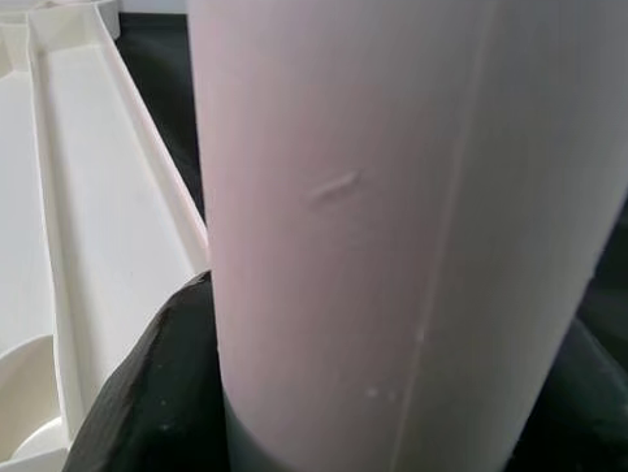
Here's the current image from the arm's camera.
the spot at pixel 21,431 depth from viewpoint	0.15 meters
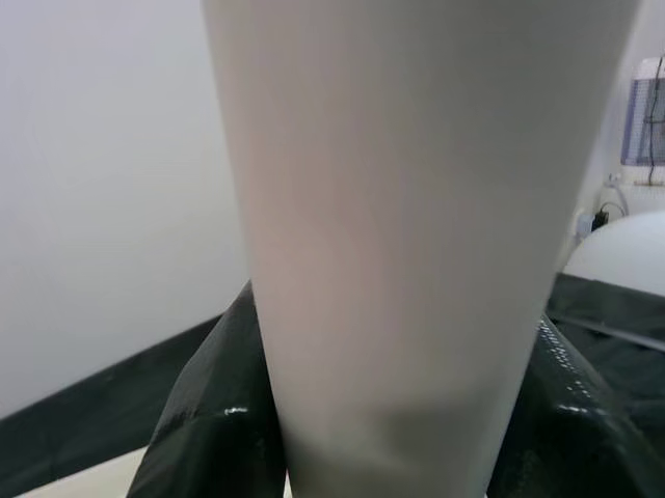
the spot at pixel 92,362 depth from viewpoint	0.43 meters
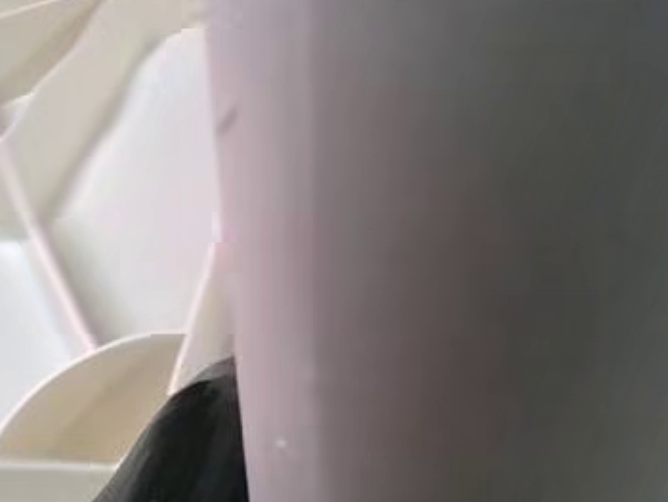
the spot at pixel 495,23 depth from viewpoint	0.04 meters
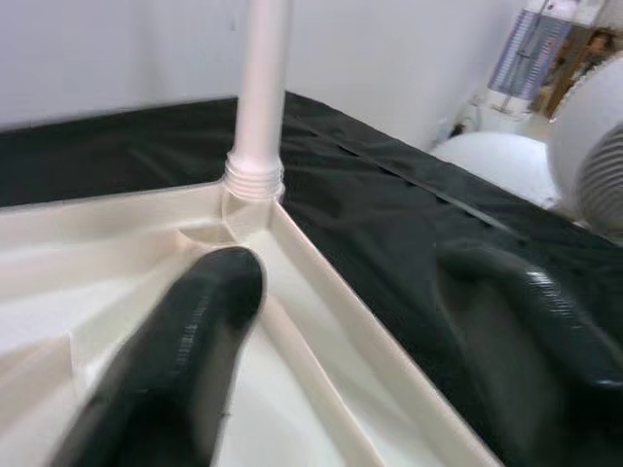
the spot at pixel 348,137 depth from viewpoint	0.56 meters
